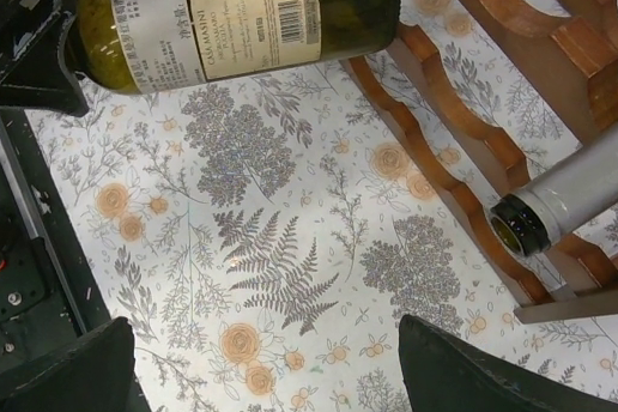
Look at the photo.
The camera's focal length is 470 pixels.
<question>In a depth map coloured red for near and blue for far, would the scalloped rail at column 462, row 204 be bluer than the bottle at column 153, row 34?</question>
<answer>yes</answer>
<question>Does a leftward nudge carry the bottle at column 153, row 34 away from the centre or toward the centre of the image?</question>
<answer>away from the centre</answer>
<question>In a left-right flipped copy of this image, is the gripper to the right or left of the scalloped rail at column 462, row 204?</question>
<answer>right</answer>
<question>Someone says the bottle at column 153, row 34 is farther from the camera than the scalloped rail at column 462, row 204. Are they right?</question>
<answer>no</answer>
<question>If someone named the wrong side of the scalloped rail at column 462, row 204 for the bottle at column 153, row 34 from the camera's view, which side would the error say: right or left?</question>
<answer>right</answer>
